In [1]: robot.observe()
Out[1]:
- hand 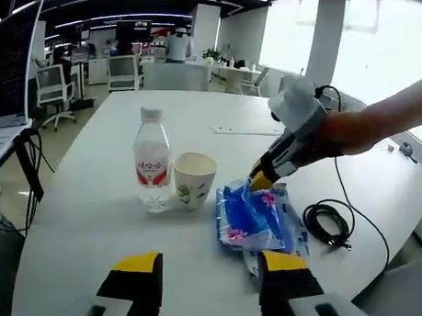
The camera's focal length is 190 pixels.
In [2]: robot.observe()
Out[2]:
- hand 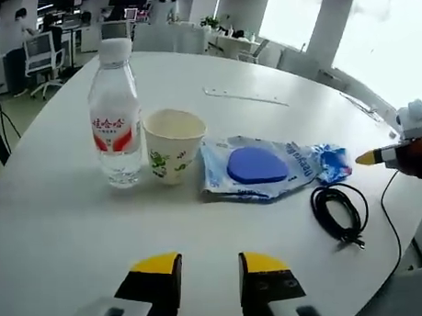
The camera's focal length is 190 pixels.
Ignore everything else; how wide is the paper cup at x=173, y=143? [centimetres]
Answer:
6.3
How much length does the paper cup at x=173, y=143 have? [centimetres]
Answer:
9.0
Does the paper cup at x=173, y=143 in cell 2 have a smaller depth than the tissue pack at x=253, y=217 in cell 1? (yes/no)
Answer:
Yes.
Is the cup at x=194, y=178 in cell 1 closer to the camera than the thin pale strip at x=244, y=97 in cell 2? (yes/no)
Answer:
Yes.
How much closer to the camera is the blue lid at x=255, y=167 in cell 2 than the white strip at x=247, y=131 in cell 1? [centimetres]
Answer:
36.6
